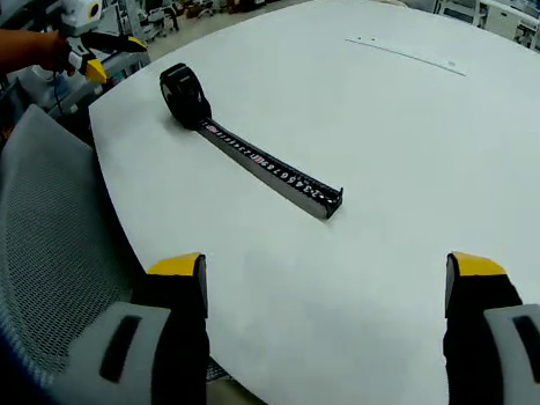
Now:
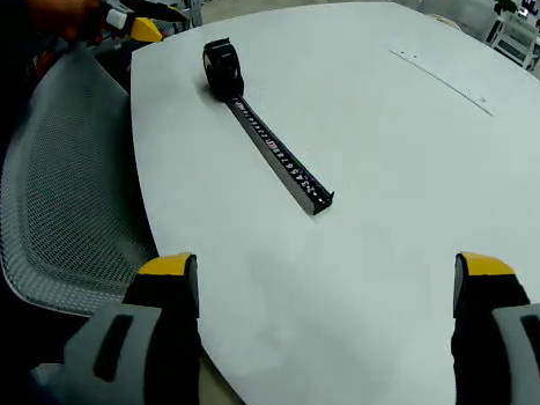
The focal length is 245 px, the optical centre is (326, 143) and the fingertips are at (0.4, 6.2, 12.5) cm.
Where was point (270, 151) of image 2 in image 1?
[257, 165]
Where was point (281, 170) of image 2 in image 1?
[276, 182]
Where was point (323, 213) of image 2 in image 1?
[336, 214]
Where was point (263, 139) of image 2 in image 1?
[246, 156]
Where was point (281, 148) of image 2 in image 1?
[269, 160]
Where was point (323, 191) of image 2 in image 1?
[330, 191]
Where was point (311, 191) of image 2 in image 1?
[317, 194]
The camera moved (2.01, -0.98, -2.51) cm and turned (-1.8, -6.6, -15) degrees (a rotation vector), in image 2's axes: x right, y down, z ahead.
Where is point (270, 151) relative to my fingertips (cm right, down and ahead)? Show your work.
Match in image 1: (257, 165)
Lens distortion: small
Without the rotation = (257, 165) rotated by (1.8, 6.6, 15) degrees = (284, 142)
Parallax in x = 284 - 270 = 14 px
Pixels from centre = 284 - 326 = -42 px
Depth = (focal length × move right - pixels from centre × move ahead) / parallax = (245 × 2.01 - (-42) × (-2.51)) / 14 = (492.45 - 105.42) / 14 = 387.03 / 14 = 27.6 cm
Right of the camera ≈ -6.5 cm
Down from the camera ≈ 0.9 cm
Offset = (right, down, depth) - fingertips = (-6.5, 0.9, 27.6) - (0.4, 6.2, 12.5) = (-6.9, -5.3, 15.1) cm
Between the fingers? no
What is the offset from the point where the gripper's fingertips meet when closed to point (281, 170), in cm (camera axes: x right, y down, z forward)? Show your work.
Match in image 1: (276, 182)
Lens distortion: too large to triangulate
Depth by eye ≈ 27.1 cm
Right of the camera = (x - centre x) × depth / focal length = (281 - 326) × 27.1 / 245 = -5.0 cm
Down from the camera = (y - centre y) × depth / focal length = (170 - 143) × 27.1 / 245 = 3.0 cm
Offset = (right, down, depth) - fingertips = (-5.0, 3.0, 27.1) - (0.4, 6.2, 12.5) = (-5.4, -3.2, 14.6) cm
Between the fingers? no
